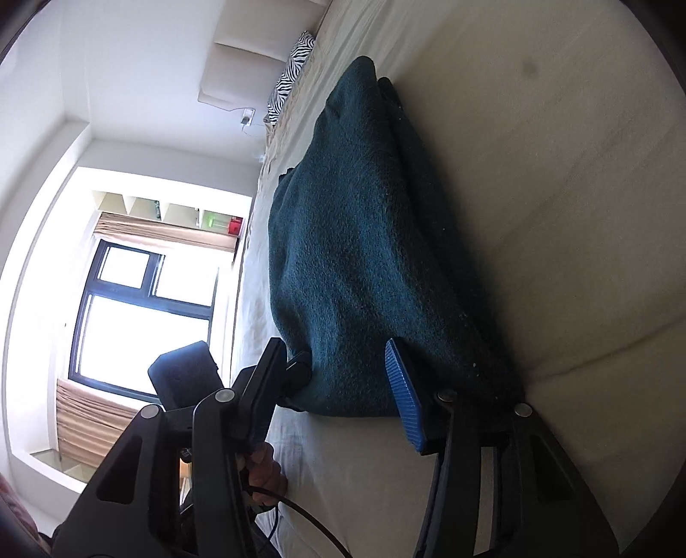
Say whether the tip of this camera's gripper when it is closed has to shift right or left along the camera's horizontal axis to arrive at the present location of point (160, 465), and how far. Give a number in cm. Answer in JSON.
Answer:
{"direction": "left", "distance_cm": 5.0}

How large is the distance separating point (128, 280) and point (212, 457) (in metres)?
2.676

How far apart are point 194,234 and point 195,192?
0.473m

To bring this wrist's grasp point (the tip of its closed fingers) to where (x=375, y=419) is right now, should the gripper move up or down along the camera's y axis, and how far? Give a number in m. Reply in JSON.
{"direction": "down", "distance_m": 0.066}

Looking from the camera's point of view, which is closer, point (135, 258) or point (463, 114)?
point (463, 114)

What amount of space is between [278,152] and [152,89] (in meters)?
1.541

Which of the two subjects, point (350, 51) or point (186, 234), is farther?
point (186, 234)

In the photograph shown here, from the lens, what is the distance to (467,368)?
0.291 feet

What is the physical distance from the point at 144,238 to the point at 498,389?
268.6 centimetres

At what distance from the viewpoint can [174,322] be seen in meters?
1.980

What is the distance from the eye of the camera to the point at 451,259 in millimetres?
125

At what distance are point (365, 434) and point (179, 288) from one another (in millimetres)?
2462

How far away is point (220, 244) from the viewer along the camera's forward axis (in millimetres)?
2313

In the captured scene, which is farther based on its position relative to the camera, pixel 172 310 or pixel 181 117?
pixel 172 310

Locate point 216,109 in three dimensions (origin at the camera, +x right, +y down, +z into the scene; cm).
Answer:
(-92.6, -128.6, 161.1)

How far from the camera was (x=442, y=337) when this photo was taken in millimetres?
98

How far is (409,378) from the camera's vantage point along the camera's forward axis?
0.296ft

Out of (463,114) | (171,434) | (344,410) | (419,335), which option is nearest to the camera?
(171,434)

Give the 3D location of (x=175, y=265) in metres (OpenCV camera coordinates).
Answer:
(-1.538, -0.096, 2.216)

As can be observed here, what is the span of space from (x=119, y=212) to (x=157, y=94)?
1261mm

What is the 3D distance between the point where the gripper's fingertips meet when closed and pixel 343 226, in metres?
0.078

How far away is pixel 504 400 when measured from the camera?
0.082m

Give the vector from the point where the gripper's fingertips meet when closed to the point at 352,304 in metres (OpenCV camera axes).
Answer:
(0.009, -0.019, 0.027)

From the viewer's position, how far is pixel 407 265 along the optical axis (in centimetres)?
11.4

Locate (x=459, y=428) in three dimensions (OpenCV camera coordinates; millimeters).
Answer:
(36, 44, 60)

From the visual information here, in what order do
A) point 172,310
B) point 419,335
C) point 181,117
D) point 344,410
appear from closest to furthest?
1. point 419,335
2. point 344,410
3. point 181,117
4. point 172,310

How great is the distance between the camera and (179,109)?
152.9 cm
